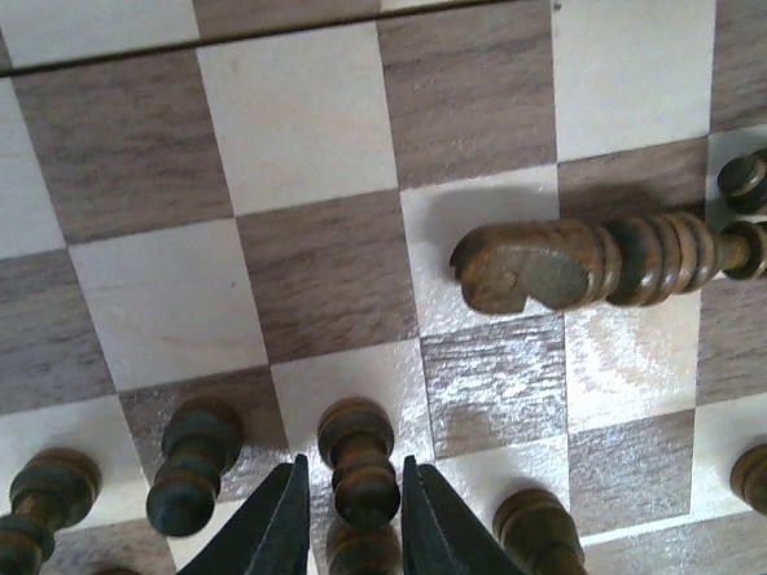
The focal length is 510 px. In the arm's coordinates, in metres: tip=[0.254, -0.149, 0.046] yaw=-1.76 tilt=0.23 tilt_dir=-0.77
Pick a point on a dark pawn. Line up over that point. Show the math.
Dark pawn: at (356, 439)
Going straight down, the gripper lands at: (357, 489)
Error right in the image ≈ 0.000 m
Error up in the image ≈ 0.007 m
Image right, in the arm's axes = (cos(yaw), sin(yaw)) = (cos(-1.76), sin(-1.76)) = (-0.188, -0.982)
Image up, in the arm's axes = (-sin(yaw), cos(yaw)) = (0.982, -0.188)
Move = error right · image right + error up · image up = 0.000 · (-0.188, -0.982) + 0.007 · (0.982, -0.188) = (0.007, -0.001) m
Goal = tip + move = (0.254, -0.149) + (0.007, -0.001) = (0.261, -0.150) m
Distance to move = √(0.007² + (-0.001)²) = 0.007 m
Lined up already (within 0.02 m)? 0.007 < 0.02, so yes
